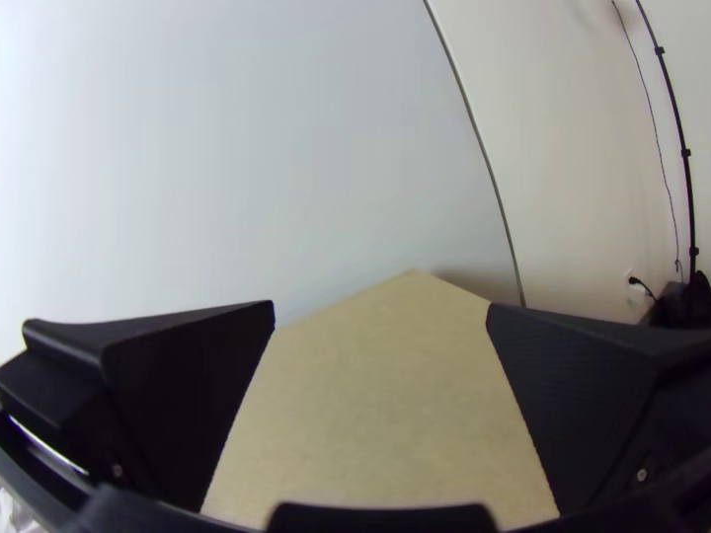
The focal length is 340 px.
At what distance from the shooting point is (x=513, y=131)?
662mm

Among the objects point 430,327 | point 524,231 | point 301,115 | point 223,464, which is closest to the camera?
point 223,464

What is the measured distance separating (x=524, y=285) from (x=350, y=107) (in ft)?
1.89

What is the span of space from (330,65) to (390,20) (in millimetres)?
166

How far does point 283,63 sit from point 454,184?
40.1 cm

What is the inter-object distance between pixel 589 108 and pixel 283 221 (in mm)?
886

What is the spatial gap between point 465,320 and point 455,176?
366 mm

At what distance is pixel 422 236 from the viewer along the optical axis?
64.4 centimetres

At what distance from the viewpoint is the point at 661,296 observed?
104.0 centimetres

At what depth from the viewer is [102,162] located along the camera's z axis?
453mm

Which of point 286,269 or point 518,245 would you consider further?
point 518,245

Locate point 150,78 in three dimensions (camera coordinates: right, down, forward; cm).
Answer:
(-36.9, -31.1, 44.5)

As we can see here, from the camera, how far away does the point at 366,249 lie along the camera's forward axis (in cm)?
61.8

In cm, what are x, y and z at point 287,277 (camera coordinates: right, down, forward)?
(-11.8, 2.1, 58.9)

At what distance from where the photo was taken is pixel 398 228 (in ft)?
2.06

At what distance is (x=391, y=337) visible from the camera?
407 millimetres

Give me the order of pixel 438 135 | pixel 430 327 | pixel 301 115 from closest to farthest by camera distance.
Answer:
pixel 430 327
pixel 301 115
pixel 438 135

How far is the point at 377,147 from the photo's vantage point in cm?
58.3

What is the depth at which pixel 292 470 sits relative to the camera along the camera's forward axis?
0.25 metres

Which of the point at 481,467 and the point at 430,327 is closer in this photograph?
the point at 481,467

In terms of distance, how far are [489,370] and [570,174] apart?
28.17 inches

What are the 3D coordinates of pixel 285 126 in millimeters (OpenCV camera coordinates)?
(-122, -234, 533)
